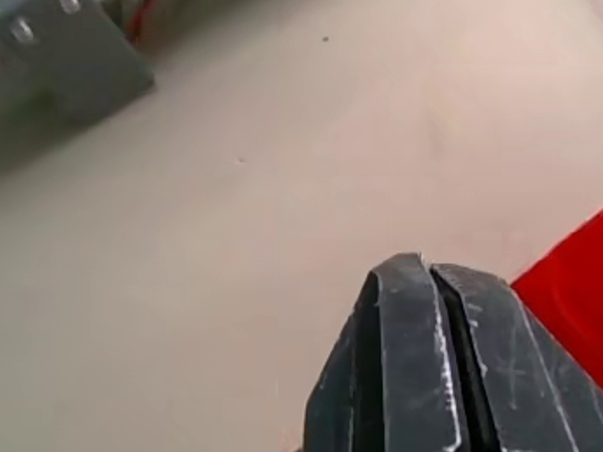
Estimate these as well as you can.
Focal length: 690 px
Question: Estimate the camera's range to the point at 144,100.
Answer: 0.299 m

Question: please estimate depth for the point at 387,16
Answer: 0.277 m

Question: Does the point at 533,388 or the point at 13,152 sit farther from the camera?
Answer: The point at 13,152

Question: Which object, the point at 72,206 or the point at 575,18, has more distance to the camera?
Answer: The point at 72,206

